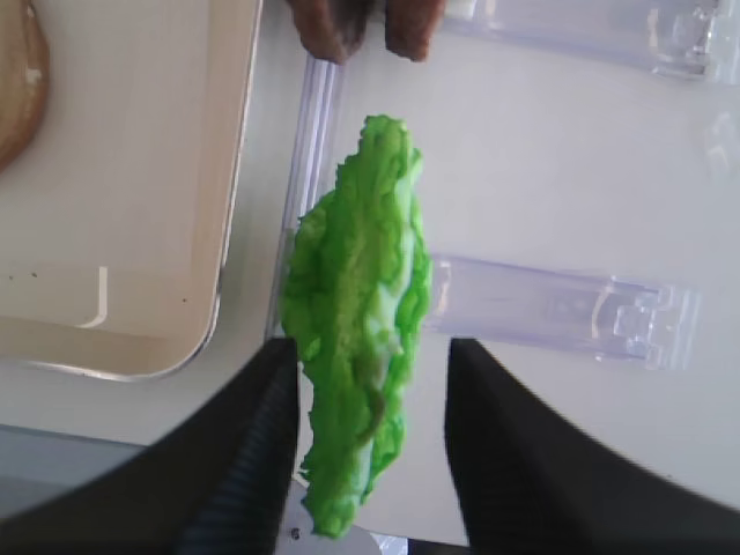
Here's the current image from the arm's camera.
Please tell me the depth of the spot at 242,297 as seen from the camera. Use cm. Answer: About 24.1 centimeters from the camera.
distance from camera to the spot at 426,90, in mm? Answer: Approximately 237 millimeters.
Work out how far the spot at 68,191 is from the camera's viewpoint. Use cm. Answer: It's 23.1 centimeters away.
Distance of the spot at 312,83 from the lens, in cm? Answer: Depth: 23.5 centimeters.
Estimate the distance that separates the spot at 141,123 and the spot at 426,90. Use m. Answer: Roughly 0.117 meters.
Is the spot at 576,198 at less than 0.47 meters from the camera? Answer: Yes
